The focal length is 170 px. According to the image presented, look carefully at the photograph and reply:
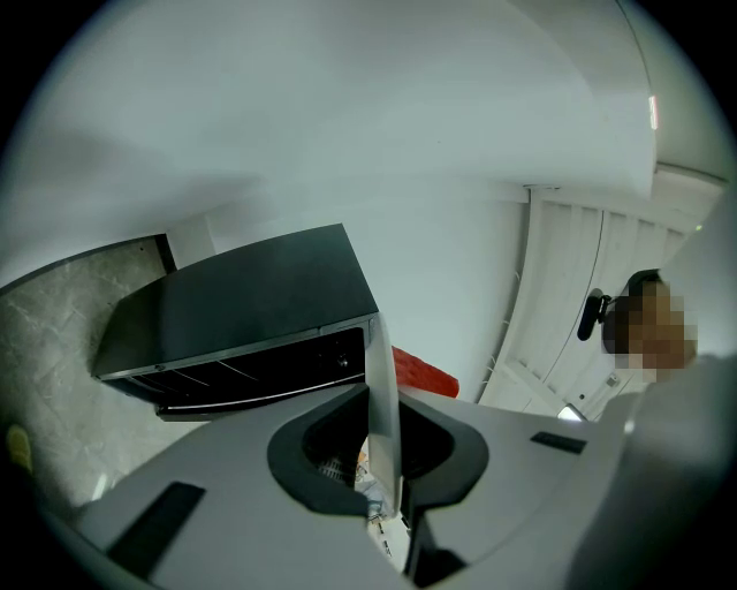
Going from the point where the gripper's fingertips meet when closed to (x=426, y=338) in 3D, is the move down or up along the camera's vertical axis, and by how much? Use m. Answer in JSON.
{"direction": "down", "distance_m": 0.337}

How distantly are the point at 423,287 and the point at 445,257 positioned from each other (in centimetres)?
27.7

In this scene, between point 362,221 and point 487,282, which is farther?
point 487,282

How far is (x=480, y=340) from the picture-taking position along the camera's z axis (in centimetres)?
177.5

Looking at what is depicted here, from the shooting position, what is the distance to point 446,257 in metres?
1.220

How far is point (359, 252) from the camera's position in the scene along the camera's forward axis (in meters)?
1.034

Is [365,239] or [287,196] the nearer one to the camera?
[287,196]

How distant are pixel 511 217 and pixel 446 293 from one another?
954mm

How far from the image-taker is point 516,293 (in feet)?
5.451

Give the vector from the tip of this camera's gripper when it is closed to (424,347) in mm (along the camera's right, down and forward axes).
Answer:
(471, 434, 1423)

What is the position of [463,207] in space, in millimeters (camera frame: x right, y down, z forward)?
(647, -619, 1080)

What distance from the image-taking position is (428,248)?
3.769ft

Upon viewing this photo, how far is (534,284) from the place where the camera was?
4.676 ft

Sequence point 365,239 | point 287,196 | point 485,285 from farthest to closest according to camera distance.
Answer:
point 485,285
point 365,239
point 287,196

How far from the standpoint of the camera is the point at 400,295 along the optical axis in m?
1.248

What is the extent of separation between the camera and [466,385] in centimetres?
214.5

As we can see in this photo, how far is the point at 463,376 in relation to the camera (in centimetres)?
199.0

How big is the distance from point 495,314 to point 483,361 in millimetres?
753

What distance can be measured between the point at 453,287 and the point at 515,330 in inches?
45.18

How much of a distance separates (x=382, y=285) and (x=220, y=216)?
1.051m

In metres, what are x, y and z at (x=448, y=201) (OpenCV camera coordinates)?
(0.509, -0.629, 1.028)

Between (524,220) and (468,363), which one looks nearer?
(524,220)

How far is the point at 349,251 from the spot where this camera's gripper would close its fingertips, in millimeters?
342

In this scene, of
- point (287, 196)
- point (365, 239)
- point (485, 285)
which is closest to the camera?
point (287, 196)

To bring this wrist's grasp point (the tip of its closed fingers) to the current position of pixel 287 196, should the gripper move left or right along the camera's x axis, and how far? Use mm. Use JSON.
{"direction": "left", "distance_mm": 442}

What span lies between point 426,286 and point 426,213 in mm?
524

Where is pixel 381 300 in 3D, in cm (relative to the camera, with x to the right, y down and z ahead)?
(6.6, 3.9, 122.4)
